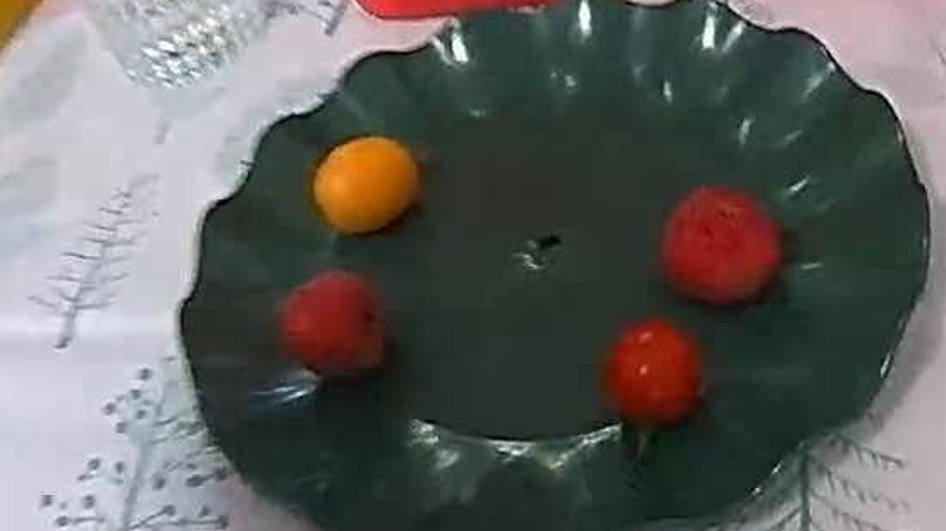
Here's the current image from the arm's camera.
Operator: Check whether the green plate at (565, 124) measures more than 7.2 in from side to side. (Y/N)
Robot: Y
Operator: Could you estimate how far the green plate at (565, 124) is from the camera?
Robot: 14.9 in
